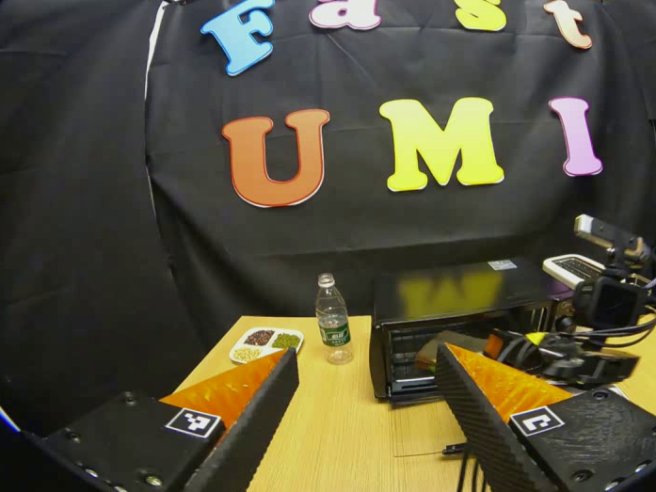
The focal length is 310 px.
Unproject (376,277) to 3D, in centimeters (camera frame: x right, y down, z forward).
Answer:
(9.0, 6.9, 55.3)

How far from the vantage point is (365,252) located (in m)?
0.79

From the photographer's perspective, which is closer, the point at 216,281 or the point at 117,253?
the point at 117,253

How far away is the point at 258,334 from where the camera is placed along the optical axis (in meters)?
0.65

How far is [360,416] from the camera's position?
0.41m

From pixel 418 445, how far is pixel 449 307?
0.797ft

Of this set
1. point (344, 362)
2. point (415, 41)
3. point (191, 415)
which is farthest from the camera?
point (415, 41)

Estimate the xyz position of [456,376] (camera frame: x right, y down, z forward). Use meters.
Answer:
(0.052, 0.065, 0.109)

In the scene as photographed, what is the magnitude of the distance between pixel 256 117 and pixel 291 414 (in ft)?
2.60

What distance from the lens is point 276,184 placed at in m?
0.78

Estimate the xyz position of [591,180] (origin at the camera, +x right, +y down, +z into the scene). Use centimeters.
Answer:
(80.3, -21.4, 63.7)

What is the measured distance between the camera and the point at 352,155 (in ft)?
2.45

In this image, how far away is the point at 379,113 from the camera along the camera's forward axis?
0.72m

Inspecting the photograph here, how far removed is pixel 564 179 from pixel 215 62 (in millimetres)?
1125

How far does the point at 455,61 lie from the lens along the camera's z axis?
652 mm

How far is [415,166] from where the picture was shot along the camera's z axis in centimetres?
73.8

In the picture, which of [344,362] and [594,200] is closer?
[344,362]

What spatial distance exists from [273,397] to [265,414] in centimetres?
1.1

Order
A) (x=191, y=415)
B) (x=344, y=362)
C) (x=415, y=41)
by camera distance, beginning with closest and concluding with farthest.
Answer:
1. (x=191, y=415)
2. (x=344, y=362)
3. (x=415, y=41)

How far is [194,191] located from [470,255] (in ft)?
2.61

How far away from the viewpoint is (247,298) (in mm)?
871

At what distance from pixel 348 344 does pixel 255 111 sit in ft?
2.32
